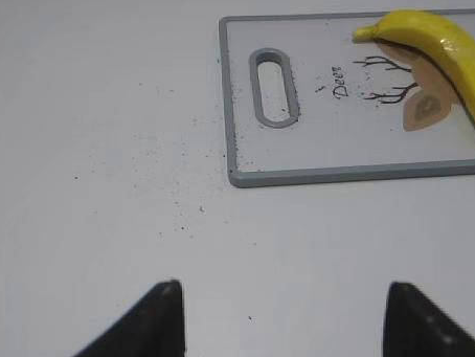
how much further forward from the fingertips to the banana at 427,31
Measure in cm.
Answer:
~40.9 cm
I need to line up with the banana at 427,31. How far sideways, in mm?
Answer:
right 139 mm
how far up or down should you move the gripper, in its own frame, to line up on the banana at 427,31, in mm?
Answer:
up 36 mm
